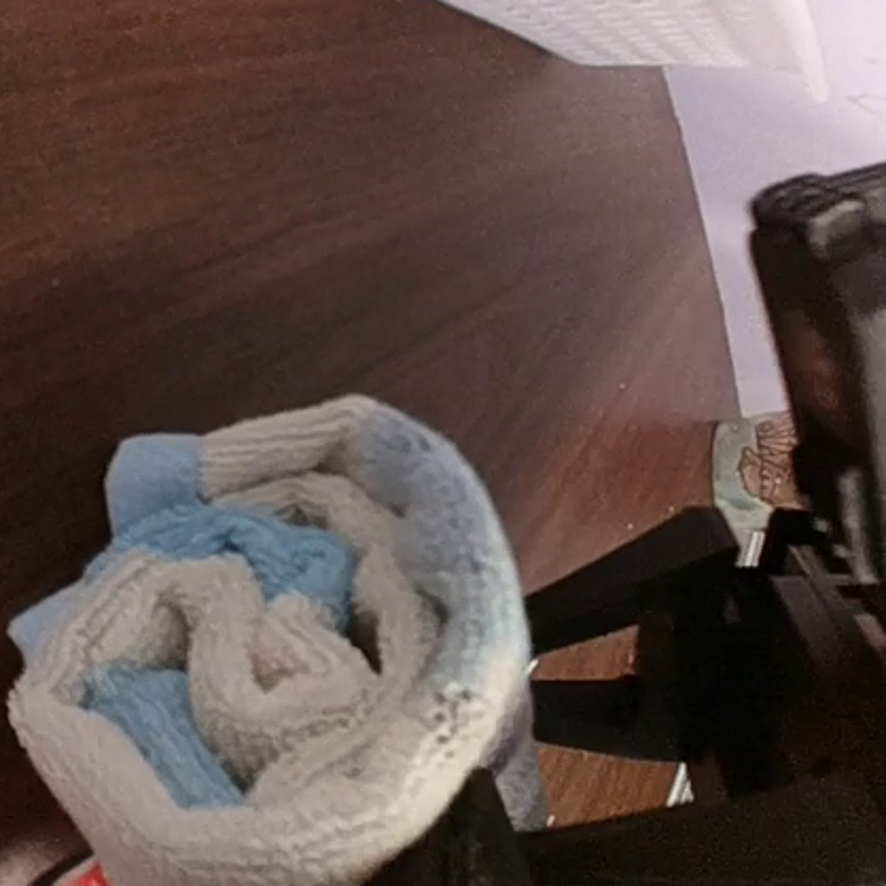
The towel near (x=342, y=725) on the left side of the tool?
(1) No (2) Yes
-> 2
